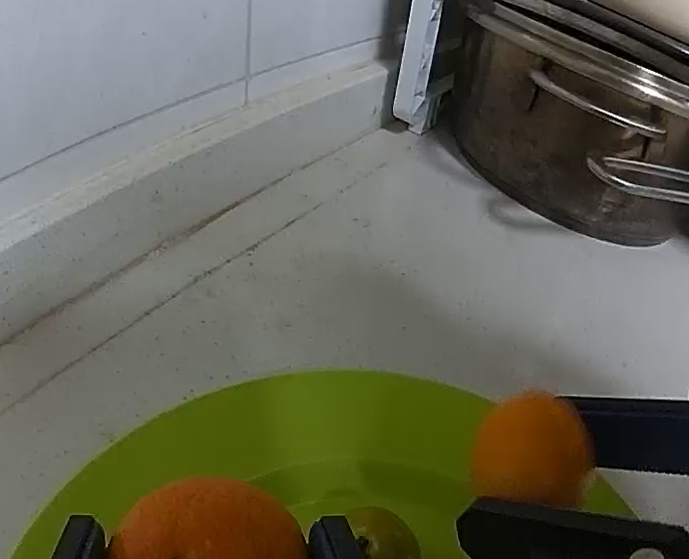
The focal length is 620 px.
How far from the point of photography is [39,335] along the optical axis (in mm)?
232

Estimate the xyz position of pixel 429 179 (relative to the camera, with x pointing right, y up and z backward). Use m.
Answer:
(0.055, 0.063, -0.384)

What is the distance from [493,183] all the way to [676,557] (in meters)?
0.324

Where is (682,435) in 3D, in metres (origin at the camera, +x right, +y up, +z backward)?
(0.086, -0.034, -0.132)

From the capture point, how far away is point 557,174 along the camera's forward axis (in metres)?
0.351

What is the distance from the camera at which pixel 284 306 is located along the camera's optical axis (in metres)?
0.271

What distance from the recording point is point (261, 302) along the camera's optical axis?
0.270 metres

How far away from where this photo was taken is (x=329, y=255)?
304 millimetres

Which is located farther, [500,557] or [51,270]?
[51,270]

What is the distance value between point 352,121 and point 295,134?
61mm

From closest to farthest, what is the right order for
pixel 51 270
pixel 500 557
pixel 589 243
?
pixel 500 557
pixel 51 270
pixel 589 243

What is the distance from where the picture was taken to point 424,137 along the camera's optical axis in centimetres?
43.1

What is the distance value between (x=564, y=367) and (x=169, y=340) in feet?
0.591

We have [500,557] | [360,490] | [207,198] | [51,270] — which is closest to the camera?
[500,557]

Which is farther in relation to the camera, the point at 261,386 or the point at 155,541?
the point at 261,386

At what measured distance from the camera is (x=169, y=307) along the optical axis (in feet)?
0.846

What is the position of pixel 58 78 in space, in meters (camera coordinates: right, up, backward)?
(-0.106, 0.082, -0.211)

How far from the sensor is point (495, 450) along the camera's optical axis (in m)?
0.135

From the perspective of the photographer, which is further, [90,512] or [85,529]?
[90,512]

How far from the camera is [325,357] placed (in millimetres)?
251

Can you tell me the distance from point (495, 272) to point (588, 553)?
22.4cm

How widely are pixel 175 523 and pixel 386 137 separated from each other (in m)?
0.355

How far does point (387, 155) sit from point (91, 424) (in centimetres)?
26.4
